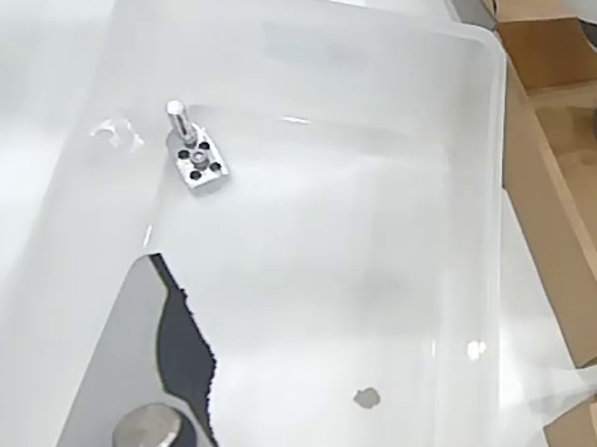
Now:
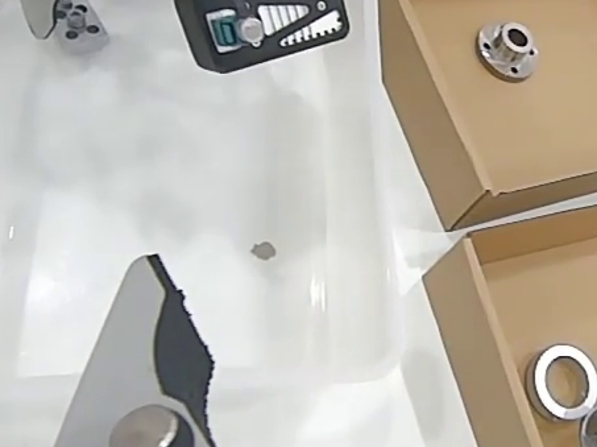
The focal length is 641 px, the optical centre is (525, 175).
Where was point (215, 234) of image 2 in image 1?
[321, 379]
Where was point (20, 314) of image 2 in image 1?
out of view
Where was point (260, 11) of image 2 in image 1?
moved
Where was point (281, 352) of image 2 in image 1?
out of view
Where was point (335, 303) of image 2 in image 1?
out of view
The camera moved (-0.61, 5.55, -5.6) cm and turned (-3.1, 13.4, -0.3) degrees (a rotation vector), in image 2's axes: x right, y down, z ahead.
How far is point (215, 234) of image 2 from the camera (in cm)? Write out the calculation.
Same point in image 1: (321, 379)
Lens distortion: small
Without the rotation = (321, 379) rotated by (3.1, -13.4, 0.3) degrees = (143, 360)
Parallax in y = 360 - 234 = 126 px
Pixels from centre = 360 - 175 = 185 px
Depth = (focal length * move down - pixels from centre * move ahead) / parallax = (641 * 5.55 - 185 * (-5.6)) / 126 = (3557.55 - (-1036)) / 126 = 4593.55 / 126 = 36.5 cm
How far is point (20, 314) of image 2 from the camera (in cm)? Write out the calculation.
Same point in image 1: out of view, so can't triangulate
Depth by eye: about 30.4 cm
